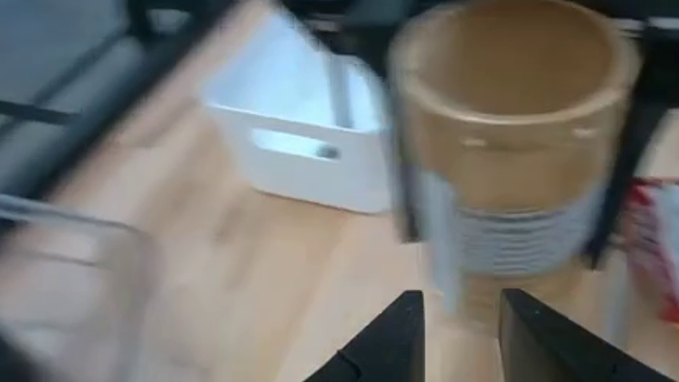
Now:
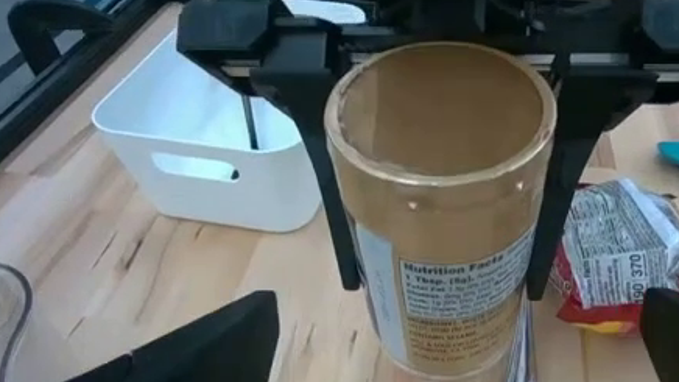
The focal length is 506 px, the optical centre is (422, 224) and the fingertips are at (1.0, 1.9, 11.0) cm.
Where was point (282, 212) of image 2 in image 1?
[368, 193]
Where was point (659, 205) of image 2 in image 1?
out of view
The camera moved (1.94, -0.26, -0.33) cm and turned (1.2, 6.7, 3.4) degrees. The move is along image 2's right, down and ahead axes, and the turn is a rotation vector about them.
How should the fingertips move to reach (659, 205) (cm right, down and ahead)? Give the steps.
Same point in image 1: out of view, so can't triangulate
Depth ≈ 31.1 cm
Right of the camera = (x - centre x) * depth / focal length = (659 - 422) * 31.1 / 506 = 14.6 cm
Down from the camera = (y - centre y) * depth / focal length = (205 - 224) * 31.1 / 506 = -1.2 cm
Offset = (right, down, depth) - fingertips = (14.6, -1.2, 31.1) - (1.0, 1.9, 11.0) = (13.6, -3.1, 20.1) cm
Between the fingers? no
